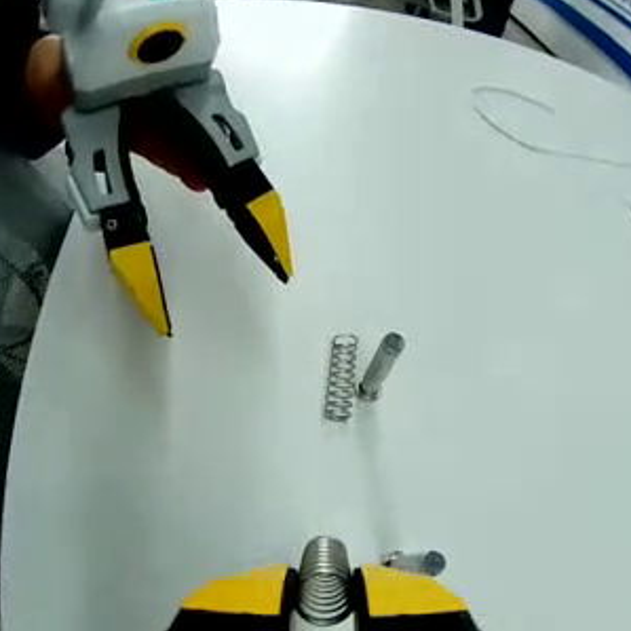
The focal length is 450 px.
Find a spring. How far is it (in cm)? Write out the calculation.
Pixel: (340, 387)
Endpoints: (338, 421), (342, 334)
Size in the image = √((342 - 338)² + (421 - 334)²) = 87 px
Physical size ≈ 5.4 cm
Distance = focal length · physical size / size in the image = 450 · 5.4 / 87 = 27.9 cm
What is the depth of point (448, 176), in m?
0.379
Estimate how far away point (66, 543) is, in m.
0.199
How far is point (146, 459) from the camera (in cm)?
22.9
